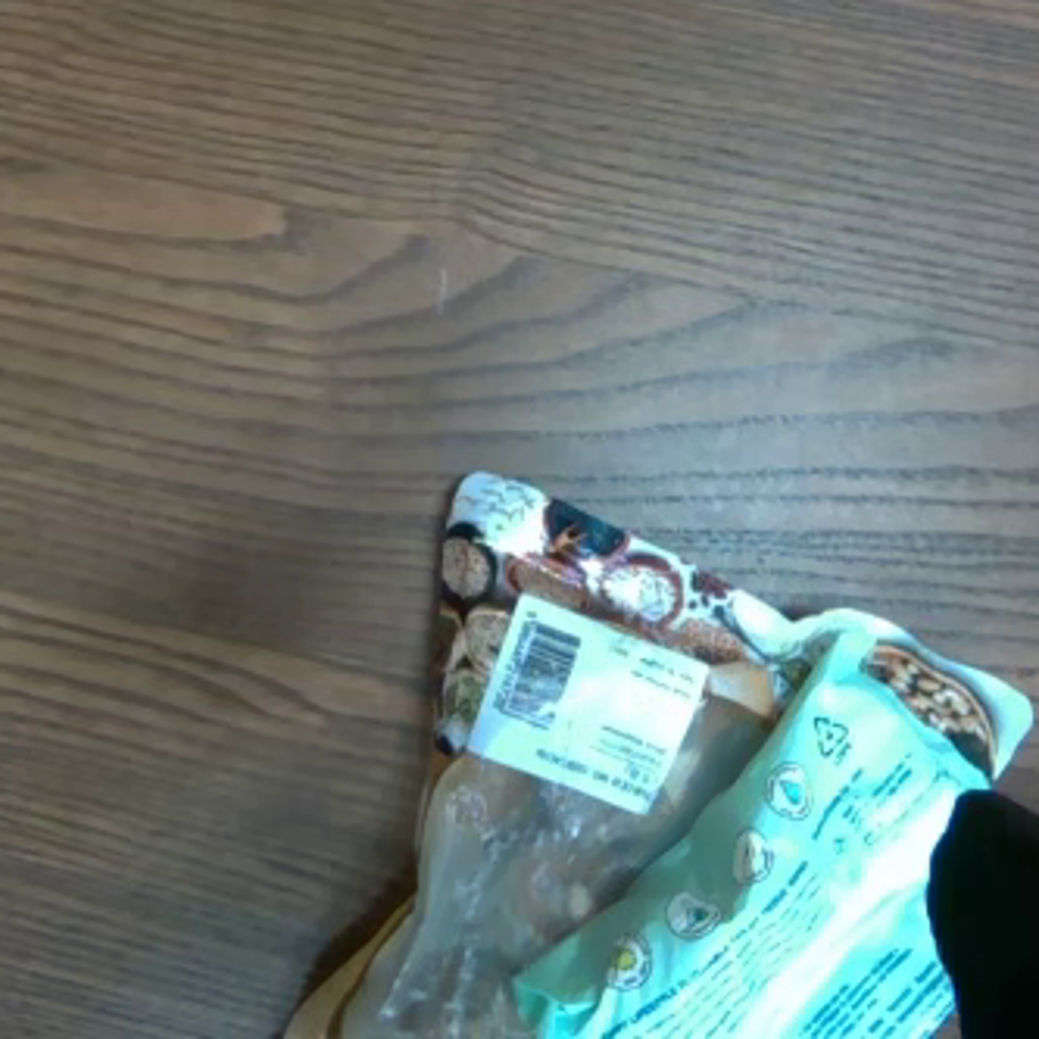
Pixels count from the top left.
### Estimate the white barcode label at x=594, y=694's real width, not how big it looks in the image. [millimetres] Roughly is fine.
48 mm

